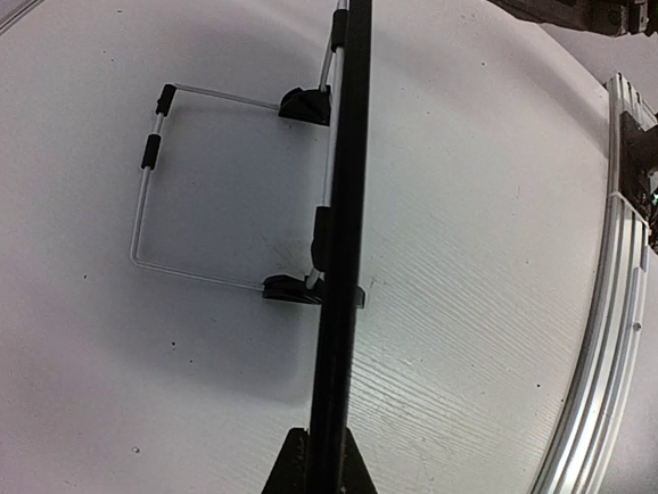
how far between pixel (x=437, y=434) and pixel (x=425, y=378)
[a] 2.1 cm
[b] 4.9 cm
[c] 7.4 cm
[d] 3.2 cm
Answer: b
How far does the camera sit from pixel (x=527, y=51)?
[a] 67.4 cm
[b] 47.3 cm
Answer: b
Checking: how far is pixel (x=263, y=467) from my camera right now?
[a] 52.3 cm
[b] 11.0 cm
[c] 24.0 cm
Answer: c
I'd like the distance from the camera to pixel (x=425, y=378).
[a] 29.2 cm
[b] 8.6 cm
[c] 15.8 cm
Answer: a
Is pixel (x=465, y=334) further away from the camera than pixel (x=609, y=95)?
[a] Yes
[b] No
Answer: b
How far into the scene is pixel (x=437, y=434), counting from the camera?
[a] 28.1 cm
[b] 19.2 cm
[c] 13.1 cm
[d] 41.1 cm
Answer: a
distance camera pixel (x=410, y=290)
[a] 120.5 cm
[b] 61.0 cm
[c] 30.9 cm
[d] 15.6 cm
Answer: c
